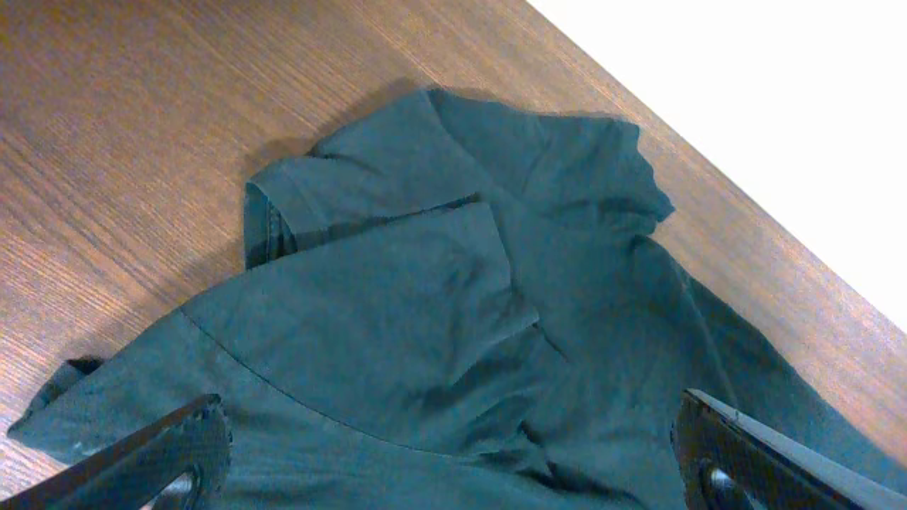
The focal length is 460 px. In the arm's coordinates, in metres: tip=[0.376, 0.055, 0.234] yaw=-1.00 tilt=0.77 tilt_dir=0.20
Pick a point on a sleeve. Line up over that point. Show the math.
Sleeve: pixel (381, 306)
Where the gripper would land: (337, 386)
Gap right in the image ≈ 0.028 m
Gap up in the image ≈ 0.056 m
Image right, in the arm's axes = (cos(yaw), sin(yaw)) = (cos(-1.00), sin(-1.00)) = (0.540, -0.841)
Image up, in the arm's axes = (-sin(yaw), cos(yaw)) = (0.841, 0.540)
Move = gap right * image right + gap up * image up = 0.028 * (0.540, -0.841) + 0.056 * (0.841, 0.540) = (0.062, 0.007) m
Target = tip + move = (0.376, 0.055) + (0.062, 0.007) = (0.438, 0.062) m
Length of the move = sqrt(0.062^2 + 0.007^2) = 0.062 m
Lined up before moving (within 0.02 m)? 0.062 >= 0.02, so no
